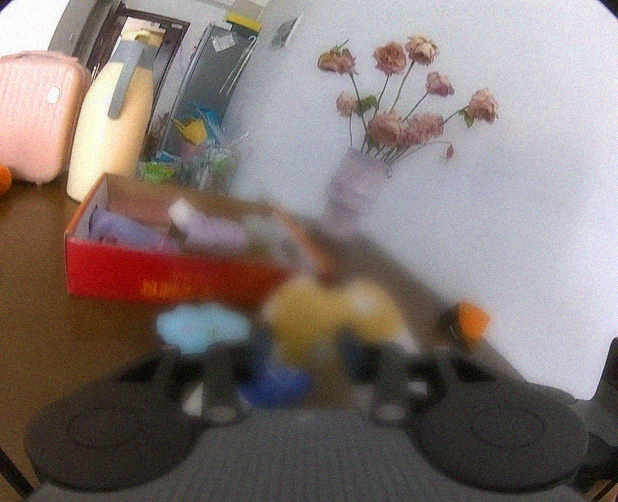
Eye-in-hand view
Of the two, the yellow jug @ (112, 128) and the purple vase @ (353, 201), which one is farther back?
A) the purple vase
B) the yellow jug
A)
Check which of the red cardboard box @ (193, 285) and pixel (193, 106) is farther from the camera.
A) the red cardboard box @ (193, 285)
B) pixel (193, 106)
B)
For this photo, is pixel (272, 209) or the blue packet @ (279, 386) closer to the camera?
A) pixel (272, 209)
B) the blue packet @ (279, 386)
B)
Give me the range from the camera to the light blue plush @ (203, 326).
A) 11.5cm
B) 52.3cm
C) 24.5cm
C)
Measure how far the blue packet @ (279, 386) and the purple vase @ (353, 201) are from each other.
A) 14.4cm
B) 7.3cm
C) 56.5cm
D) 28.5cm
C)
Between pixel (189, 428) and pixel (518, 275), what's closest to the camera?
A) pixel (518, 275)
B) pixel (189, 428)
B)
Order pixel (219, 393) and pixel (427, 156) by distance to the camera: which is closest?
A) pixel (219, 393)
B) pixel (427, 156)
A)
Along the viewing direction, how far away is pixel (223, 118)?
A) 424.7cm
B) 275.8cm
B)
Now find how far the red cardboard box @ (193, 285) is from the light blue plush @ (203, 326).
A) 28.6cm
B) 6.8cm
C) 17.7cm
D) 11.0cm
B)
